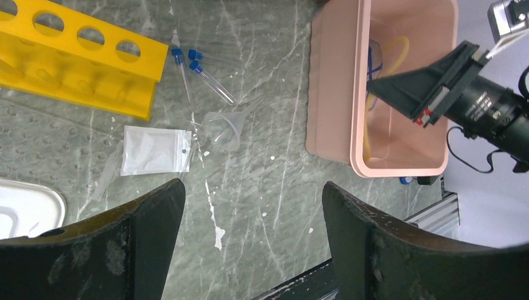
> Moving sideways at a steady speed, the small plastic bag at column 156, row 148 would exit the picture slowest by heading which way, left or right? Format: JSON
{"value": "right"}
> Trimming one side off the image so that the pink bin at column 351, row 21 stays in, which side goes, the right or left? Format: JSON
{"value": "left"}
